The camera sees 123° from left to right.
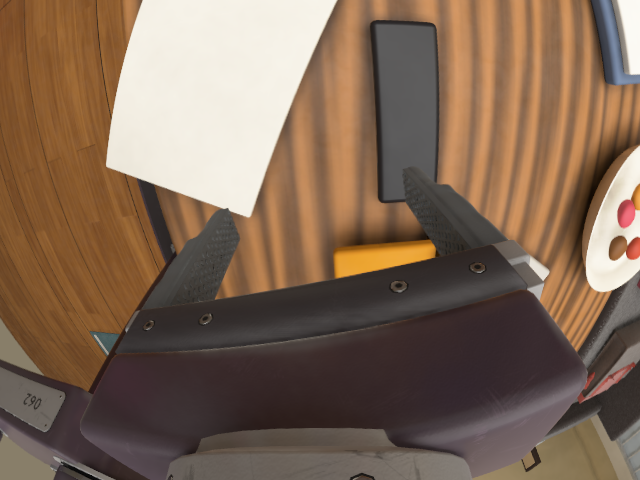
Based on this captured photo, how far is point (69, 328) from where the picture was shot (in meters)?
1.631

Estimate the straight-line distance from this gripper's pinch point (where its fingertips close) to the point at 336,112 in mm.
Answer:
152

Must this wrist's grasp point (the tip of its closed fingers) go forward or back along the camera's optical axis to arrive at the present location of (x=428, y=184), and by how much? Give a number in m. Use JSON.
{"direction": "back", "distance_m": 0.043}

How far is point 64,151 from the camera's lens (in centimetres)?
101.1

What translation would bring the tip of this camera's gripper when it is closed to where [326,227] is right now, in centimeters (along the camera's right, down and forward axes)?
(1.0, 0.7, 17.0)

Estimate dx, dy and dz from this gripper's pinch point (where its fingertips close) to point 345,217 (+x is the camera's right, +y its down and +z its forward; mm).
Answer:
(32, -4, 164)

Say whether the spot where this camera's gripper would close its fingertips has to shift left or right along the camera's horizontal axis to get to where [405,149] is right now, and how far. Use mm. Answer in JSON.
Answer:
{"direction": "right", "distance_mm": 91}

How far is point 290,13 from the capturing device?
0.734ft

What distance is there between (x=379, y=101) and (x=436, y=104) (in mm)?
61

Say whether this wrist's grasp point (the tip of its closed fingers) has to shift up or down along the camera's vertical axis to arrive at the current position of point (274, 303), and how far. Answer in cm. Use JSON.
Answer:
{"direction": "down", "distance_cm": 3.8}

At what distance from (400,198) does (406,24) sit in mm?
187

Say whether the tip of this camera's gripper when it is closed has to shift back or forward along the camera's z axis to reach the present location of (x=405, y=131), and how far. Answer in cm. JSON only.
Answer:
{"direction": "forward", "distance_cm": 9.8}

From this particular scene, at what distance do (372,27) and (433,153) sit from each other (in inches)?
5.73

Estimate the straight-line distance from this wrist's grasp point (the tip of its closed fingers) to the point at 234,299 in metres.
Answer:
0.115

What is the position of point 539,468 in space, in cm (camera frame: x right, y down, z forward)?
(246.4, 256.5, 197.7)

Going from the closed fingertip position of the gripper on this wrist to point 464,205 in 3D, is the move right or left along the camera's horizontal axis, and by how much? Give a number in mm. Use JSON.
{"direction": "right", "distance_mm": 63}

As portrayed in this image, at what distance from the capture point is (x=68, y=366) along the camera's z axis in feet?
6.319

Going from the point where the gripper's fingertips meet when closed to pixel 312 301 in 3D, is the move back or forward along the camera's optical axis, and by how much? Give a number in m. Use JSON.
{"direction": "back", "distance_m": 0.113}

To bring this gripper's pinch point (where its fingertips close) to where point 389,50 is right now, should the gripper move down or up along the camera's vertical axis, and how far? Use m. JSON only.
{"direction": "up", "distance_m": 0.161}

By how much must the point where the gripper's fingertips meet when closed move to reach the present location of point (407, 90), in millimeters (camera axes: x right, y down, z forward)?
(89, -126, 77)
